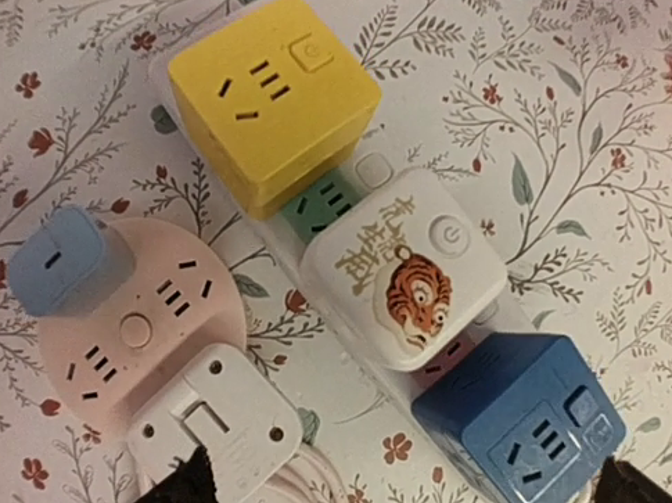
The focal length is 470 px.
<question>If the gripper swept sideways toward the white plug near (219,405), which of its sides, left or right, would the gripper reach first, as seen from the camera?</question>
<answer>right</answer>
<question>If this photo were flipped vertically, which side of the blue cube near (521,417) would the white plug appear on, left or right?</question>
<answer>left</answer>
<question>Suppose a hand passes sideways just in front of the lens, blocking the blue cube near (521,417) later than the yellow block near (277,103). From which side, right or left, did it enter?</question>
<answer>left</answer>
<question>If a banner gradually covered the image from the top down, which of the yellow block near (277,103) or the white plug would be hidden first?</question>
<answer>the yellow block</answer>
